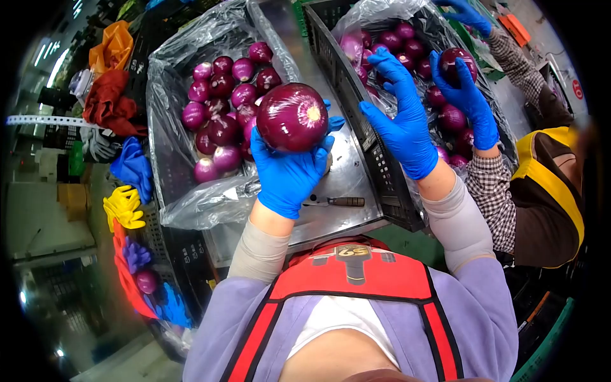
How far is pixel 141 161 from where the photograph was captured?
0.43 meters

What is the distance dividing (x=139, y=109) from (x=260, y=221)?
512 mm

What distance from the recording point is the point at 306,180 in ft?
0.93

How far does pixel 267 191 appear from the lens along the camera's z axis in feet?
0.94

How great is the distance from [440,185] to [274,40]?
0.43 m

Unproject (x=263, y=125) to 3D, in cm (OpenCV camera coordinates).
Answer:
(-4.0, -7.3, 21.7)

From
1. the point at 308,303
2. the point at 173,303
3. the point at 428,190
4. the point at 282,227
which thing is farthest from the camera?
the point at 173,303

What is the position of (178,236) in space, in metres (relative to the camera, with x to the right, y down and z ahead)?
(-0.353, 0.145, 0.494)

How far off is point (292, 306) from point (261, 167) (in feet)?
0.61

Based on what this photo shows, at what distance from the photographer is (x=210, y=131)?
1.459 ft

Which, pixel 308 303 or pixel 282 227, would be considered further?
pixel 282 227

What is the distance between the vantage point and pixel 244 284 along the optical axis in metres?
0.29

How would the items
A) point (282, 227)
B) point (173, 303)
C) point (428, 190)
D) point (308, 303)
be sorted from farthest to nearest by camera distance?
point (173, 303) → point (282, 227) → point (428, 190) → point (308, 303)

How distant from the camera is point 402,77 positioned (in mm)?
175

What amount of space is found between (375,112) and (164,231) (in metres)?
0.56

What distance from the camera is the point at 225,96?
1.779 ft

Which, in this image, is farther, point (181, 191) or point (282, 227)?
point (181, 191)

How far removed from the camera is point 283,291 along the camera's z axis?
229 millimetres

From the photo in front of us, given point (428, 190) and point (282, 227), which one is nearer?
point (428, 190)

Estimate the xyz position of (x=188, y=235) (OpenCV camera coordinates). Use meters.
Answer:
(-0.344, 0.149, 0.536)

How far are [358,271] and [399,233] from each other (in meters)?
1.41

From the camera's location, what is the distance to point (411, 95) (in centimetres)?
18.5

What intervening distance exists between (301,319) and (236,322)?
79 mm
